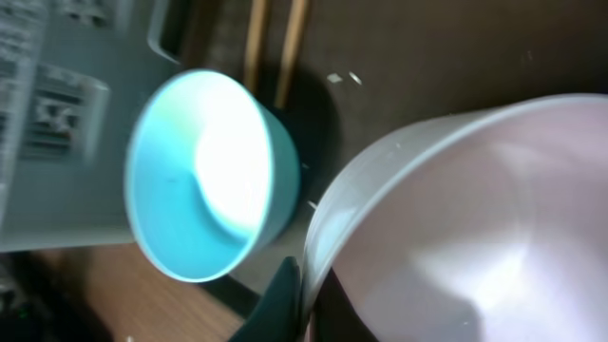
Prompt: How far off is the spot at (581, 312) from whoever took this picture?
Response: Looks like 4.4 inches.

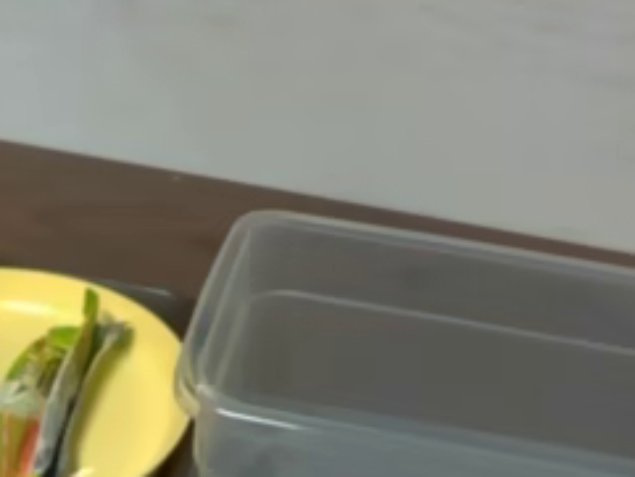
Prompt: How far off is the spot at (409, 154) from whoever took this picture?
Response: Looks like 23.5 inches.

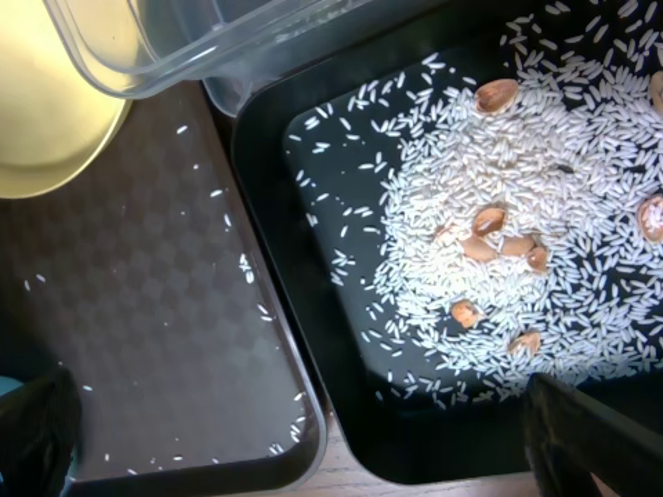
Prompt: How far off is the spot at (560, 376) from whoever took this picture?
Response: Looks like 8.6 inches.

